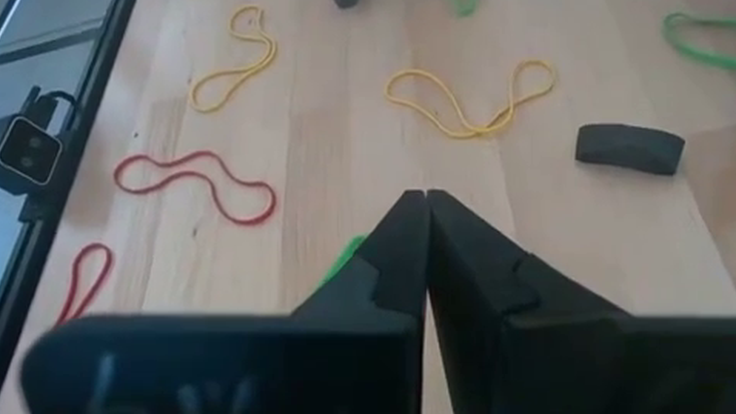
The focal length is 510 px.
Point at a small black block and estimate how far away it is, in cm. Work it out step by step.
Position in the image: (639, 148)
Opposite edges: (626, 166), (633, 126)
Size in pixels = sqrt((633 - 626)**2 + (166 - 126)**2) = 41 px
Actual size ~ 2.2 cm
Depth = focal length * actual size / size in pixels = 510 * 2.2 / 41 = 27.4 cm
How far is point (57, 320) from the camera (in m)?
0.326
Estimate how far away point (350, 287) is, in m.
0.065
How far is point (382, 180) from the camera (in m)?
0.319
